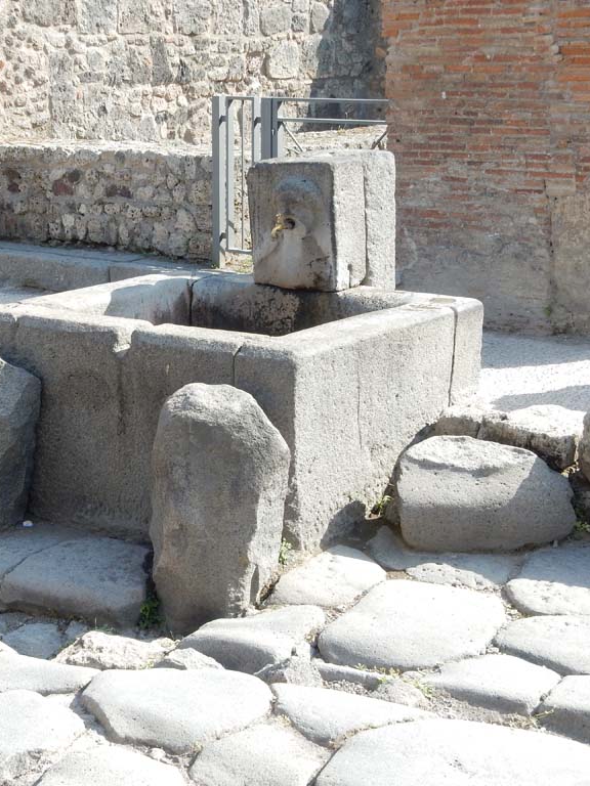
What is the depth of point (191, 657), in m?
4.92
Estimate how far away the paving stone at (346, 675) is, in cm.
479.0
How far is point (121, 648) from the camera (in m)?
5.00
